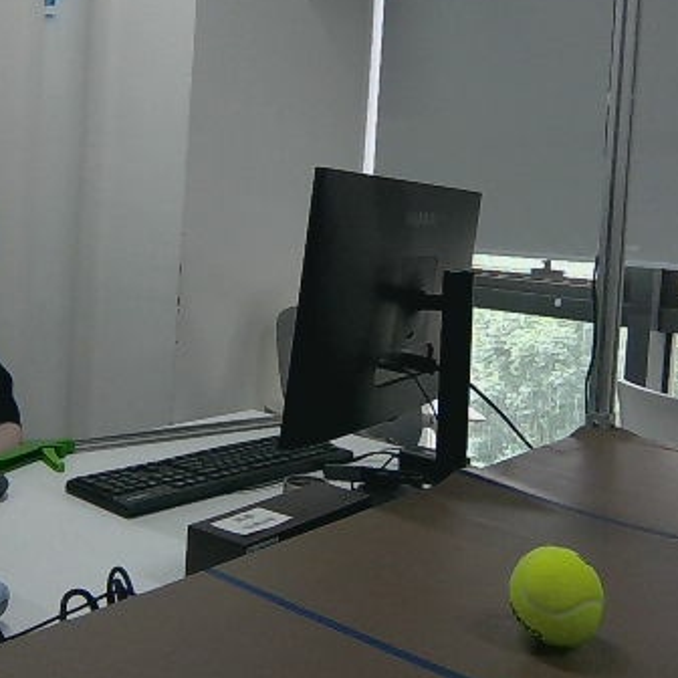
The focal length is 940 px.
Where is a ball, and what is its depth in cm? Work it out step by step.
Pixel: (553, 588)
Opposite edges: (555, 547), (555, 646)
Span in the image = 646 − 547 = 99 px
Physical span ≈ 6.7 cm
Distance from the camera = focal length × physical span ÷ span in the image = 940 × 6.7 ÷ 99 = 63.6 cm
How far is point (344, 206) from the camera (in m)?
1.072
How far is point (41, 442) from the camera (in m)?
1.429
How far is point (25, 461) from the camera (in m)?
1.373
